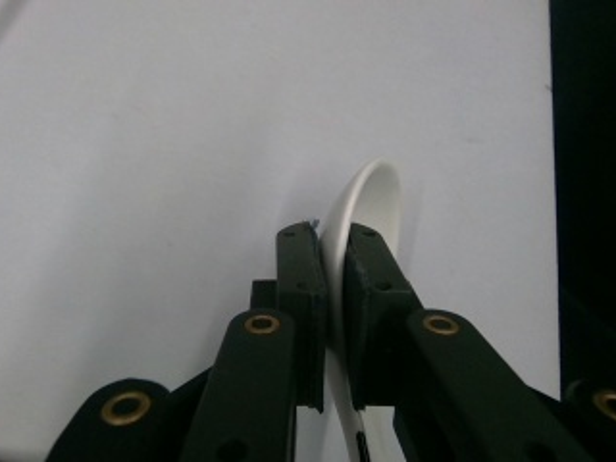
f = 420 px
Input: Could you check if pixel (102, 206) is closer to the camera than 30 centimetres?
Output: Yes
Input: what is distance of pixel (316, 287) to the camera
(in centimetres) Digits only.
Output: 8.0
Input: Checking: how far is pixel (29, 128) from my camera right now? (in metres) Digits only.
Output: 0.159
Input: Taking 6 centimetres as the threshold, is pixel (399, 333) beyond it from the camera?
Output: Yes
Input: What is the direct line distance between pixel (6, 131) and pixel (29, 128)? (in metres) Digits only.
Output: 0.009
